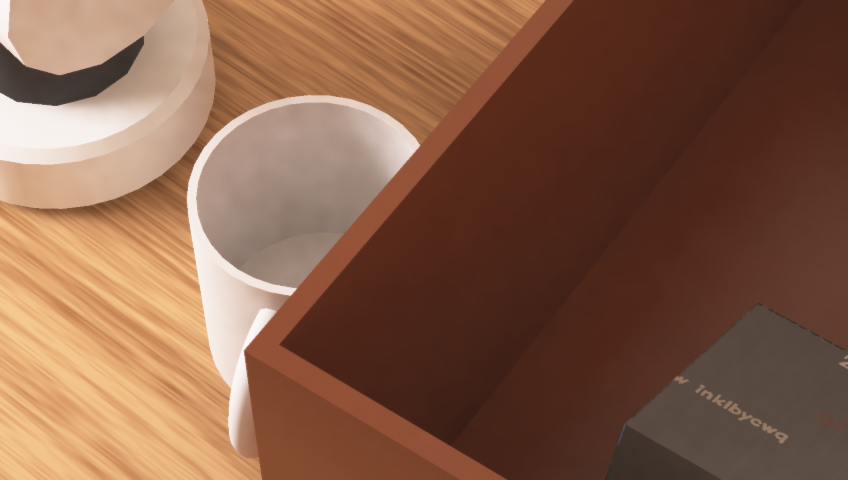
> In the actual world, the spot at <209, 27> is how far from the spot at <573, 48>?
24 cm
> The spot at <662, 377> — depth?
90 cm
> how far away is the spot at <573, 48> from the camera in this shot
80 cm
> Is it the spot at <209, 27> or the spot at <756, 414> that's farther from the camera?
the spot at <209, 27>
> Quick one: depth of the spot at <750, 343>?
82 cm
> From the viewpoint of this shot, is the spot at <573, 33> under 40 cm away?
no
